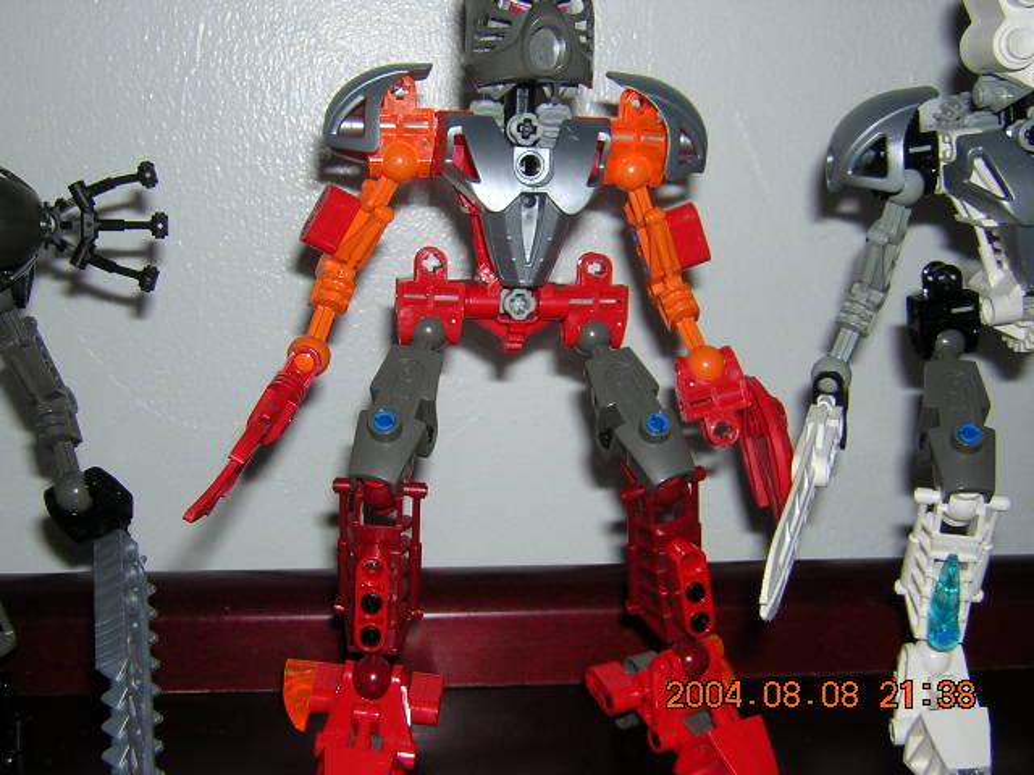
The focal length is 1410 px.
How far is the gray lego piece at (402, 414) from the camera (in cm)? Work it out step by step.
Edge pixels: (429, 319), (389, 487)
True span ~ 4.2 cm
Apparent span = sqrt((429 - 389)**2 + (487 - 319)**2) = 173 px
Distance = focal length * true span / apparent span = 1410 * 4.2 / 173 = 34.2 cm
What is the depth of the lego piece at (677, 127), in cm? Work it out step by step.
Edge pixels: (622, 72), (684, 182)
True span ~ 3.1 cm
Apparent span = sqrt((684 - 622)**2 + (182 - 72)**2) = 126 px
Distance = focal length * true span / apparent span = 1410 * 3.1 / 126 = 34.7 cm
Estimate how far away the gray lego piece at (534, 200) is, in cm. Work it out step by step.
Edge pixels: (504, 124), (504, 286)
True span ~ 3.9 cm
Apparent span = 286 - 124 = 162 px
Distance = focal length * true span / apparent span = 1410 * 3.9 / 162 = 33.9 cm
